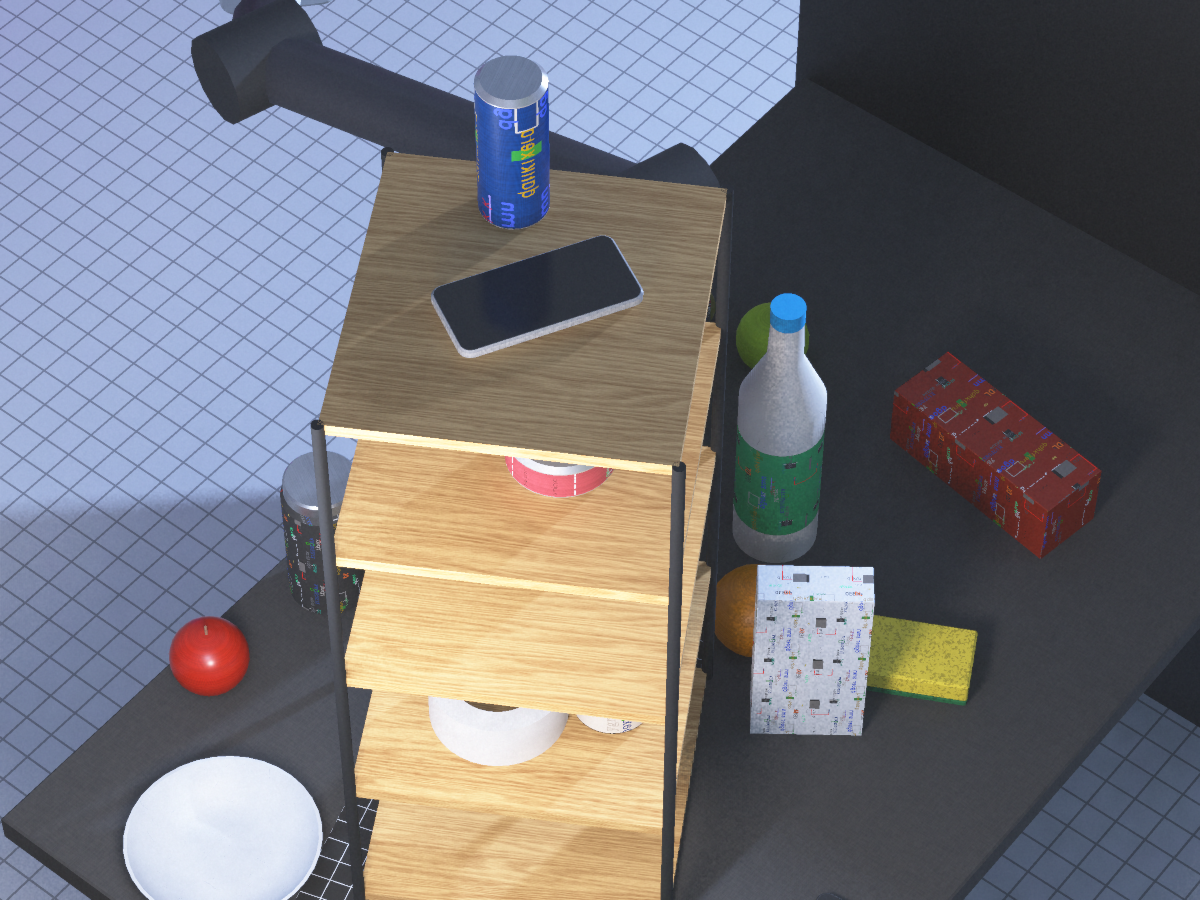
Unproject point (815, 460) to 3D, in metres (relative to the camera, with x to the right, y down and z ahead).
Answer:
(0.187, 0.009, 3.204)

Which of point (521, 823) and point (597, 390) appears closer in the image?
point (597, 390)

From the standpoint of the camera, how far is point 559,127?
14.790 feet

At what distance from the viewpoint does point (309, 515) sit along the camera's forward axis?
123.87 inches

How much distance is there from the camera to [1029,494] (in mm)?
3254

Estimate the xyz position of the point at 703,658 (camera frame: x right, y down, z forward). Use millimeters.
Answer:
(89, 180, 3189)

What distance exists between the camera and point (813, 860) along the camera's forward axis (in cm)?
309.3

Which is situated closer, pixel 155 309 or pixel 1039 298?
pixel 1039 298

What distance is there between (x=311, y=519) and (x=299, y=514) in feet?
0.038

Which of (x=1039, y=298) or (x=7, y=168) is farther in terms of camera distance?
(x=7, y=168)

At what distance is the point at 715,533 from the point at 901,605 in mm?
281

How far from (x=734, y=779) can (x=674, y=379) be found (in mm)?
623

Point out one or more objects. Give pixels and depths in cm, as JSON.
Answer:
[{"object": "sponge", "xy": [921, 660], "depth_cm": 319.1}, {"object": "bottle", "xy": [779, 443], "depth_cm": 316.4}]

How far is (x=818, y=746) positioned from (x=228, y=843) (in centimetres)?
50.9

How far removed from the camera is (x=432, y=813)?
3110 millimetres

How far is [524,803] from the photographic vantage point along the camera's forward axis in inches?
115.55

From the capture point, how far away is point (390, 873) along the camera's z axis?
307.2cm

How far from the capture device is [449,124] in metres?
3.095
